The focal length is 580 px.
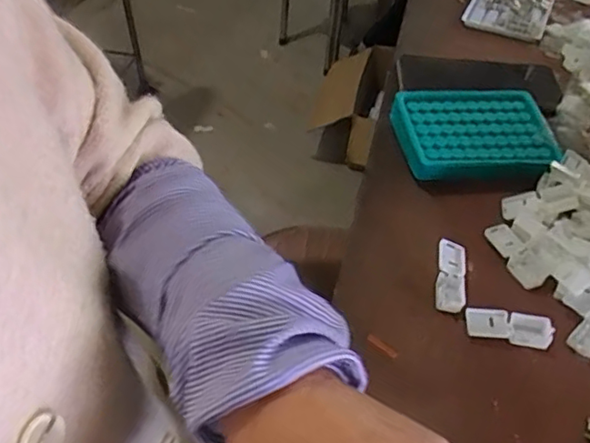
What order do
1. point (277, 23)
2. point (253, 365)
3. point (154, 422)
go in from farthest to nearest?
point (277, 23) → point (154, 422) → point (253, 365)

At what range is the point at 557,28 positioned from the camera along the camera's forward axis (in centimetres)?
72.5

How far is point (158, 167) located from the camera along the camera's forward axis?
365 mm

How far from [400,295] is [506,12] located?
473 mm

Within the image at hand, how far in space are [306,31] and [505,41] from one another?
153.1 cm

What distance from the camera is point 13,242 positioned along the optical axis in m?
0.234

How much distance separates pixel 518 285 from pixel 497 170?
0.115 metres

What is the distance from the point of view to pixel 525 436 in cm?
35.7

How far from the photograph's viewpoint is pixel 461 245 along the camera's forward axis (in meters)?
0.445

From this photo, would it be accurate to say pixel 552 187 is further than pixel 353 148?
No

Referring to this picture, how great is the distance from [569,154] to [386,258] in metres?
0.195

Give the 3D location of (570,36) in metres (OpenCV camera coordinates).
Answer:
(0.330, -0.222, 0.704)

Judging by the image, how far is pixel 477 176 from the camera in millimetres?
507

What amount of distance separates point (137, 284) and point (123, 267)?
0.018m

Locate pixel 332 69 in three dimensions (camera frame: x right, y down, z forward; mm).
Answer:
(128, -525, 1995)

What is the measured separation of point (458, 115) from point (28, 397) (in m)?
0.439

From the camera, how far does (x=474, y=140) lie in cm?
52.7

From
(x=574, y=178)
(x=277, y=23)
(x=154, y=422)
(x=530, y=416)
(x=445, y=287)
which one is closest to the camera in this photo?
(x=154, y=422)

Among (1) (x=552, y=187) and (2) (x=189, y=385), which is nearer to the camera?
(2) (x=189, y=385)

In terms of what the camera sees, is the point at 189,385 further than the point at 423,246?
No

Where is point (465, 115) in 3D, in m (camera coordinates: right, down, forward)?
(0.158, -0.098, 0.544)

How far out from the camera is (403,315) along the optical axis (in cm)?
41.9

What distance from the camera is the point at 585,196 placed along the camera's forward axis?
47.0cm
